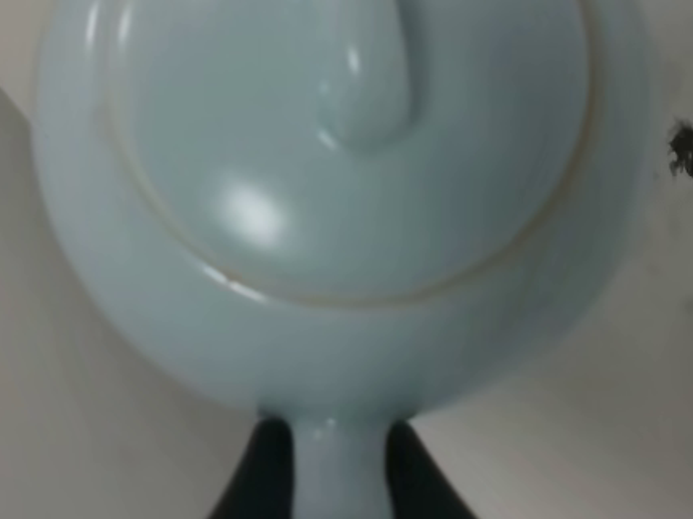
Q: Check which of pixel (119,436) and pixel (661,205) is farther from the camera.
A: pixel (119,436)
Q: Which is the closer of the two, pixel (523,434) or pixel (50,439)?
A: pixel (523,434)
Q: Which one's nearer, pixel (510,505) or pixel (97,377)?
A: pixel (510,505)
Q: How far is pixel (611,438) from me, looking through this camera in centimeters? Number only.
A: 23.6
